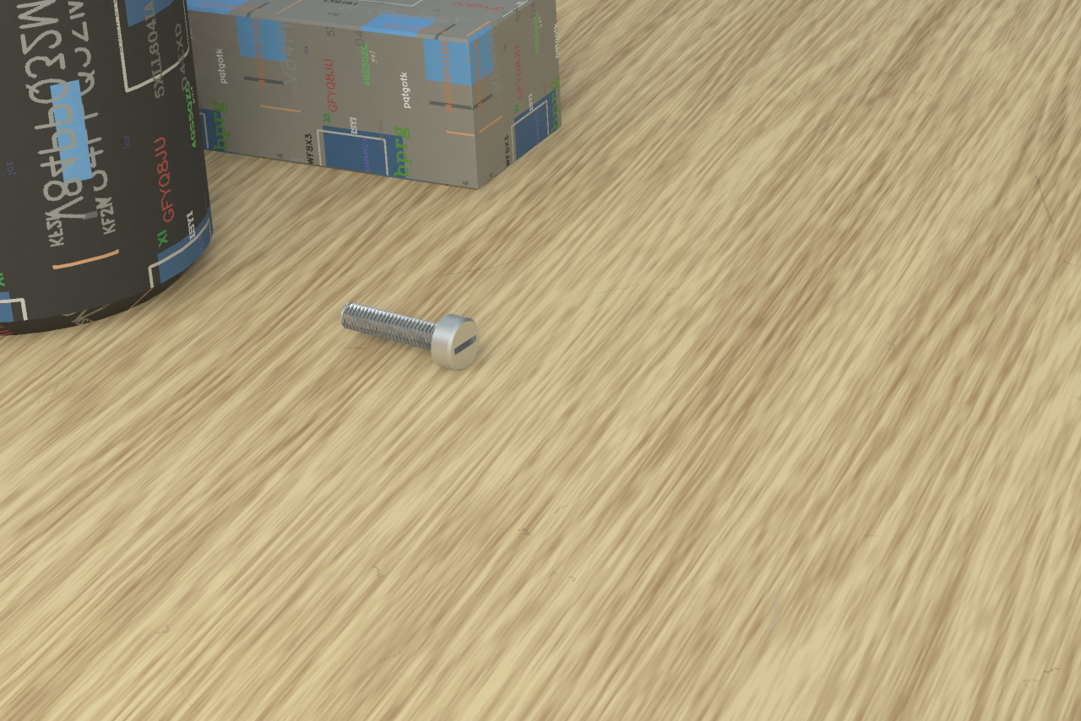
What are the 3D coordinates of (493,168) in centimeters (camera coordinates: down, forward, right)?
(-4.7, 60.5, -1.2)

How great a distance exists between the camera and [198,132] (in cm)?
55.3

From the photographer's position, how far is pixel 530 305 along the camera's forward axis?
539 millimetres

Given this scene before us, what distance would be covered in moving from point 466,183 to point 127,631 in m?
0.204

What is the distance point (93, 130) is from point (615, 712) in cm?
19.4

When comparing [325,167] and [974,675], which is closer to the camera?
[974,675]

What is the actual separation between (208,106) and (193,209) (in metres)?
0.082

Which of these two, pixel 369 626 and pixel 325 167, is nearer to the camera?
pixel 369 626

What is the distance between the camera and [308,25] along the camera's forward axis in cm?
60.2

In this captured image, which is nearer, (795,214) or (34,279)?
(34,279)

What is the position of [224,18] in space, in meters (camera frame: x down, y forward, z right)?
(-0.086, 0.613, -0.079)

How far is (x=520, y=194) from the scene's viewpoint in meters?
0.597

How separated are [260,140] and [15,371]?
12.5 centimetres

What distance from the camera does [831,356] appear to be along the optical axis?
0.509m

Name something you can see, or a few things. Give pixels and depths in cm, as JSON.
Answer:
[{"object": "bolt", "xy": [440, 338], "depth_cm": 50.5}]

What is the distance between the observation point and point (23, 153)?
0.514 metres

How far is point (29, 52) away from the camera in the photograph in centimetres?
50.6

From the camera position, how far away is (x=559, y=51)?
27.22 inches
